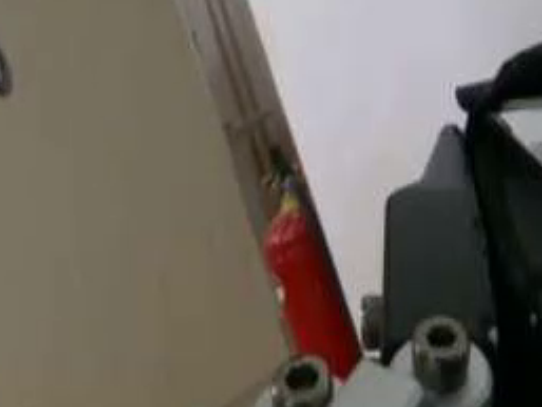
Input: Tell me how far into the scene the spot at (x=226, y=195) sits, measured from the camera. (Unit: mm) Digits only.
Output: 2141
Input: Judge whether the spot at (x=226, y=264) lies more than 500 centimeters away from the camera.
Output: no
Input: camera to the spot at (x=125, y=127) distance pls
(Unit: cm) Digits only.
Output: 205.7
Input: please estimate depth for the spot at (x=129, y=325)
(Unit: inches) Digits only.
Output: 80.2
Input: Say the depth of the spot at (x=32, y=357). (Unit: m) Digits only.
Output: 1.964
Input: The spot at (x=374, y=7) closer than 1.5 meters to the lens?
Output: yes
